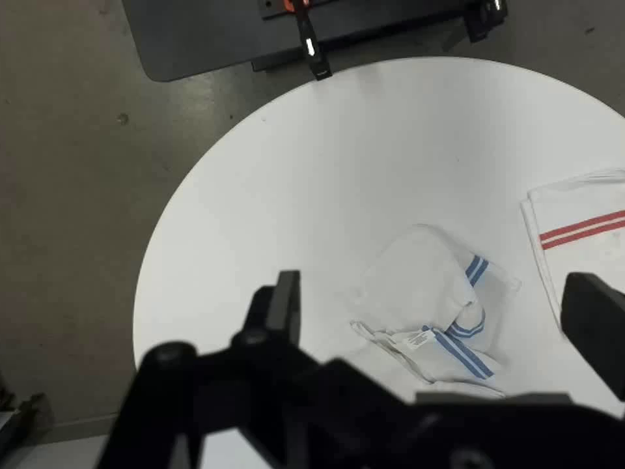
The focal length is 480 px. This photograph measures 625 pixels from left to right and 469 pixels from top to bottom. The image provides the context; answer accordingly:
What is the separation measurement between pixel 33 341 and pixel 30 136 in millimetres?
784

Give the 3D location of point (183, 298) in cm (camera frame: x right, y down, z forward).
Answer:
(-20.1, 10.1, 76.5)

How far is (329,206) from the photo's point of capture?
695 mm

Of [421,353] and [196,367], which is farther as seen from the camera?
[421,353]

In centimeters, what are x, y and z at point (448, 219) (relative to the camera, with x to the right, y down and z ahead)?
(19.8, -2.2, 68.1)

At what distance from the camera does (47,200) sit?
67.96 inches

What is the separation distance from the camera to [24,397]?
1.976m

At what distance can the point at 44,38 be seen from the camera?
5.170 feet

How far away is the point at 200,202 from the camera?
0.716m

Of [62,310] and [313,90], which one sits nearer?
[313,90]

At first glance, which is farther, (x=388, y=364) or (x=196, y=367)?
(x=388, y=364)

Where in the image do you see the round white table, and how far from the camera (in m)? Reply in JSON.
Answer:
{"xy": [312, 182], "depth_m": 0.688}

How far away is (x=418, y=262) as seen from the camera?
69.0 centimetres

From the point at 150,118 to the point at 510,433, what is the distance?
1.680 meters

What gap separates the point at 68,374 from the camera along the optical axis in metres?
1.927

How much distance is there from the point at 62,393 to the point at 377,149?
1.839 metres

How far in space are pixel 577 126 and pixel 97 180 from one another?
1524mm

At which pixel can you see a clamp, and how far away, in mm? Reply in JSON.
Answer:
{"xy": [309, 45], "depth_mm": 582}

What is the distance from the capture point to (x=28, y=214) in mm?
1750
